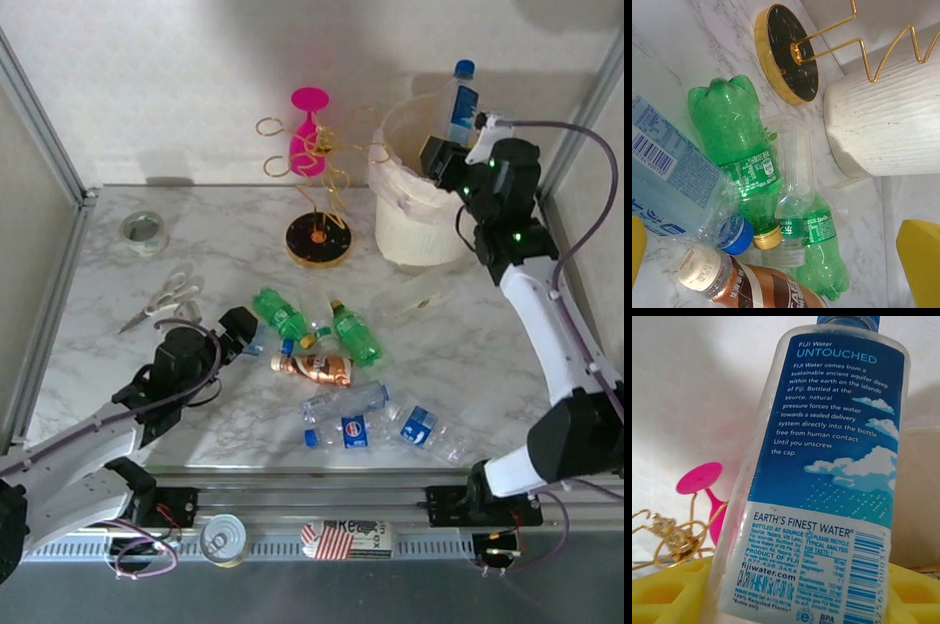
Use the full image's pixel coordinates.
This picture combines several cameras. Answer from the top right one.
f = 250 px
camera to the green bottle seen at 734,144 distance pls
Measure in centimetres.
20.6
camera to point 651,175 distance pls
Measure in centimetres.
13.3
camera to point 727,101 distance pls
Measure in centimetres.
20.3
